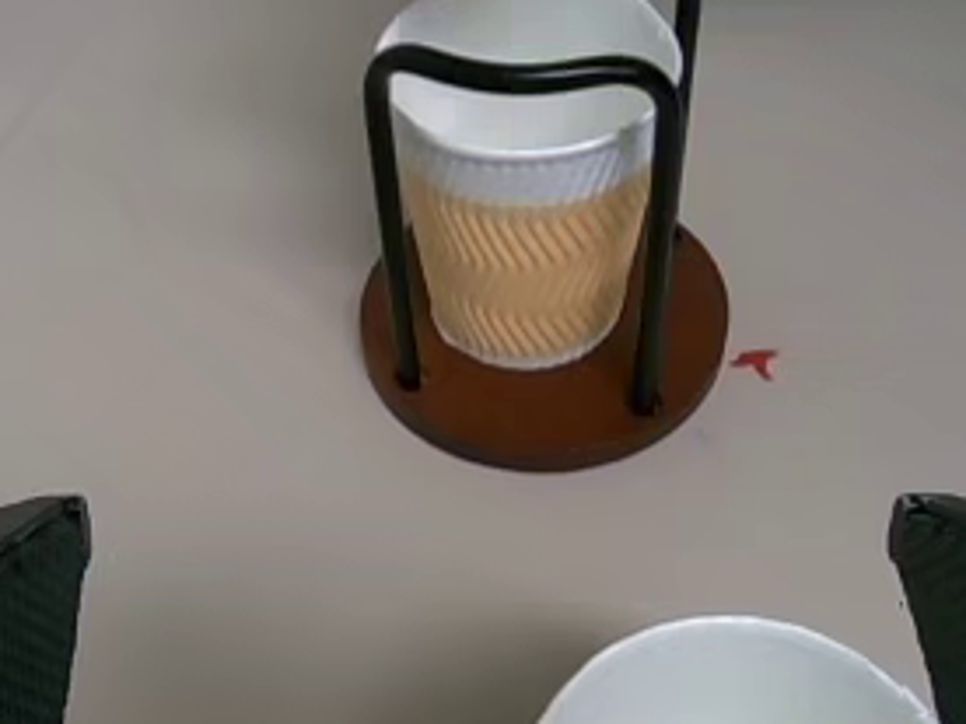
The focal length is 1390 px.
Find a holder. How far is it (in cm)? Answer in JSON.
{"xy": [589, 414], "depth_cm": 36.4}
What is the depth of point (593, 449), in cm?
35.9
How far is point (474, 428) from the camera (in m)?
0.365
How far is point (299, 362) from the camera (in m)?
0.397
